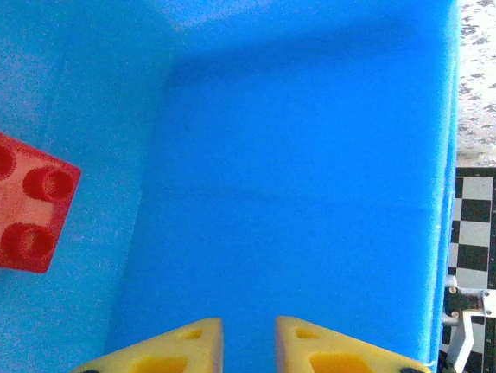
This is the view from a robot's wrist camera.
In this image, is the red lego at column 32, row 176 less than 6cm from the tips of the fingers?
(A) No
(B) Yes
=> (A)
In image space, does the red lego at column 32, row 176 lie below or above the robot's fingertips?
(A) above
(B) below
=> (A)
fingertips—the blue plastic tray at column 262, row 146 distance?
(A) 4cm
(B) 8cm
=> (B)
